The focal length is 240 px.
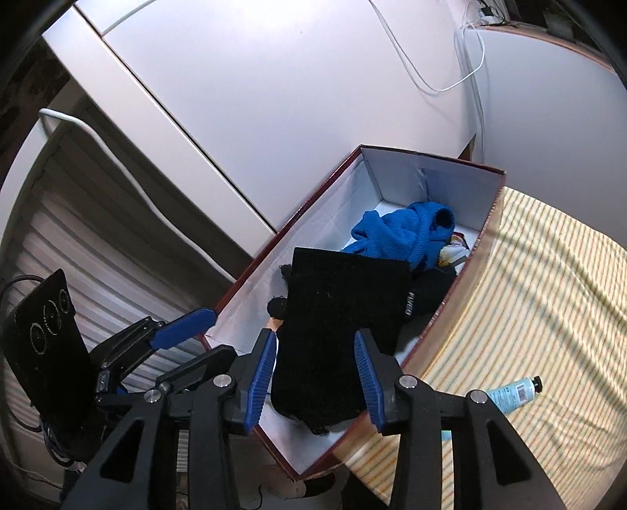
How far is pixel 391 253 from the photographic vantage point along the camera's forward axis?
0.21 meters

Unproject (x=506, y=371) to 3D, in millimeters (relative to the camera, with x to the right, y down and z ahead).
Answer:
(181, 92, 162)

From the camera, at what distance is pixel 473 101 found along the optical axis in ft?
1.32

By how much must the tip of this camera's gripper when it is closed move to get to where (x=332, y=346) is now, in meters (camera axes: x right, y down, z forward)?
(0.014, 0.025, 0.068)

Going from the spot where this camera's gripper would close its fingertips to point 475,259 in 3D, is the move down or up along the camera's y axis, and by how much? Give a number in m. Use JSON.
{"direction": "up", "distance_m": 0.047}

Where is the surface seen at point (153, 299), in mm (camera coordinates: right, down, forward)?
(-275, 45, 346)

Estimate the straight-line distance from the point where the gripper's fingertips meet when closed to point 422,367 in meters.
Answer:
0.12

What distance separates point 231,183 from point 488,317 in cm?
29.4

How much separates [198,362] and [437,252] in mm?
224

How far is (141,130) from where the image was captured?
137mm

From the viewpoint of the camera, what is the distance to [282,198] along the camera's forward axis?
26.7cm

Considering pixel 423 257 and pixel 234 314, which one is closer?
pixel 423 257

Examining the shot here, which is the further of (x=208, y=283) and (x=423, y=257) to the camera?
(x=208, y=283)

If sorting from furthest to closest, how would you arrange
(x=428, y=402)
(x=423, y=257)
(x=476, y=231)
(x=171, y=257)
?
(x=171, y=257)
(x=476, y=231)
(x=423, y=257)
(x=428, y=402)

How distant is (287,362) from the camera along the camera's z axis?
0.21 metres

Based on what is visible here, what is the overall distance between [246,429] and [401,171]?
29.7 centimetres

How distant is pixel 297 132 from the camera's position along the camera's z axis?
0.774 ft

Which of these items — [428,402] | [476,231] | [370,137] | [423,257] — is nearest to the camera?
[428,402]

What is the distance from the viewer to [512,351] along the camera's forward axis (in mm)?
167

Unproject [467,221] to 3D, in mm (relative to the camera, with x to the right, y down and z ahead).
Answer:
(185, -64, 247)

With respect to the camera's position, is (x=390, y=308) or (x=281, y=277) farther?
(x=281, y=277)

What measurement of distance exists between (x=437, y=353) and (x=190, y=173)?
0.29 metres

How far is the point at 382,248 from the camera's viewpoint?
21.5 centimetres

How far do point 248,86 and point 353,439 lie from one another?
0.32 metres

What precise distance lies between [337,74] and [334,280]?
247 millimetres

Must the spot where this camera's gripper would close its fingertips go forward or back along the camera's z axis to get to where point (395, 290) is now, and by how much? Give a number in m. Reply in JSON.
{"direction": "forward", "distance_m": 0.054}

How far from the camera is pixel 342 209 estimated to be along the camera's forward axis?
0.31 metres
